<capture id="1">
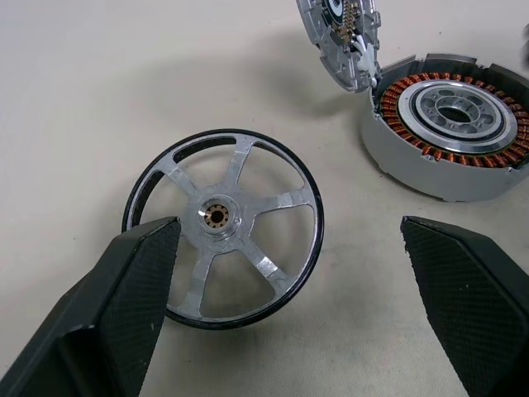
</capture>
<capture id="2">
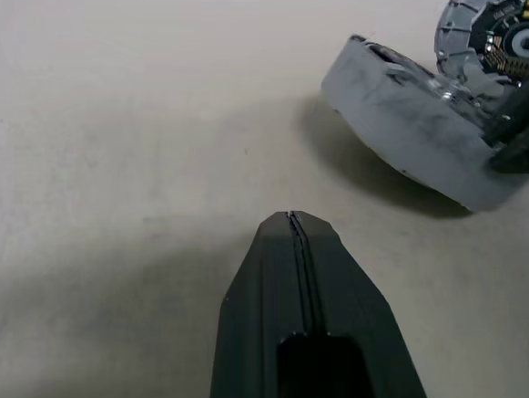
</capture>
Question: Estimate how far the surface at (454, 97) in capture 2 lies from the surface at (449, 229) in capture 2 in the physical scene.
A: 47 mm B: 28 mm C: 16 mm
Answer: A

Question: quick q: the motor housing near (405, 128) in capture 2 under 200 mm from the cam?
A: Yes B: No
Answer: A

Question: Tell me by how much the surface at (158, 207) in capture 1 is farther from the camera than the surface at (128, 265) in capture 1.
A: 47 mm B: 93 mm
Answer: B

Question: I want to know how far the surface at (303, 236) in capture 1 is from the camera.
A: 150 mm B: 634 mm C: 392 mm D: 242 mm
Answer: A

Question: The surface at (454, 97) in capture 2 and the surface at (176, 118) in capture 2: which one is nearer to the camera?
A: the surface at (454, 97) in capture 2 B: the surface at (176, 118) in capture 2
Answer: A

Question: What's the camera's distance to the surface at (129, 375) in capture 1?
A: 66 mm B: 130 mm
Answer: A

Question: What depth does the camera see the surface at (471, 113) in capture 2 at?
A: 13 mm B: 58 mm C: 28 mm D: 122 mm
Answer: D

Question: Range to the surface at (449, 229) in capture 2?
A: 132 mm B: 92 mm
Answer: A

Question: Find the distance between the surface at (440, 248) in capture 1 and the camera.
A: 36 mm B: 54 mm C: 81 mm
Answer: C

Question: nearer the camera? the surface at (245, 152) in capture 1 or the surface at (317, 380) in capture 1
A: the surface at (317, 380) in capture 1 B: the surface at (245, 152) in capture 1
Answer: A

